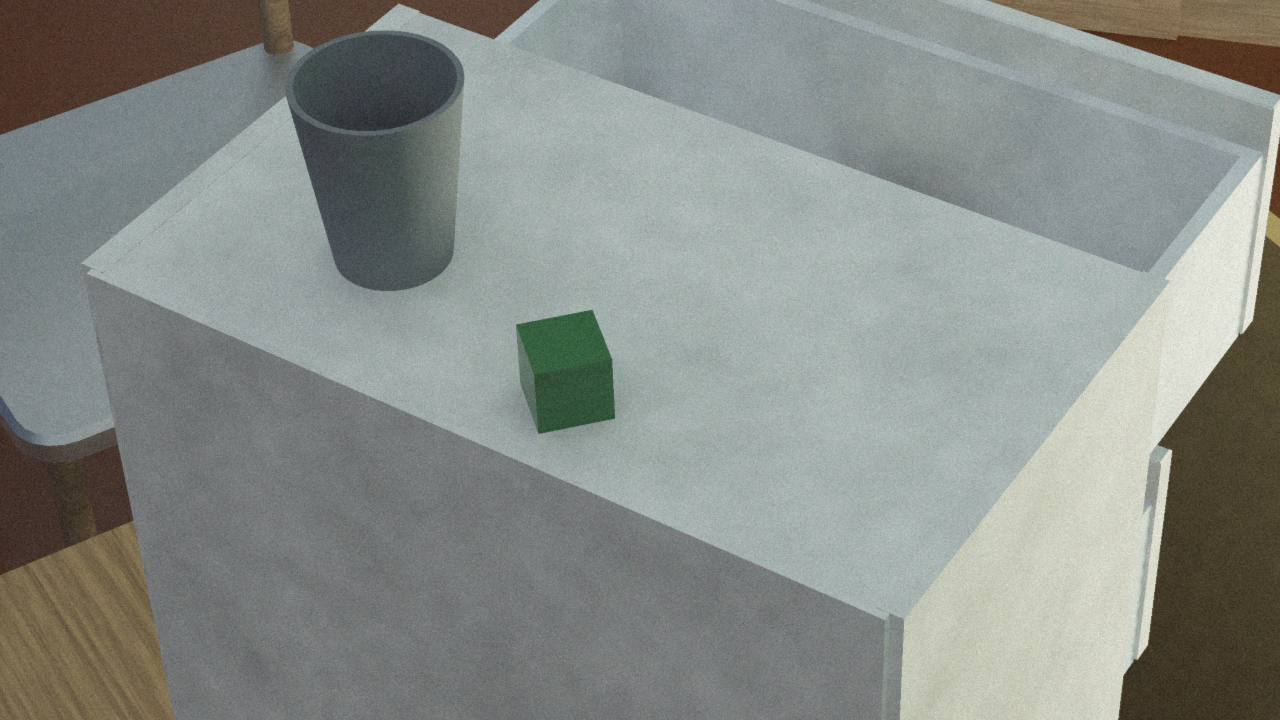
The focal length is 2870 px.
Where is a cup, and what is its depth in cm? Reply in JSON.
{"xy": [382, 172], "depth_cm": 115.4}
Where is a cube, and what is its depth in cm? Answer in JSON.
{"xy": [565, 371], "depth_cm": 111.8}
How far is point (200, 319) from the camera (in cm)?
119.5
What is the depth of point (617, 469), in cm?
111.9
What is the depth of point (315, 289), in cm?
120.8
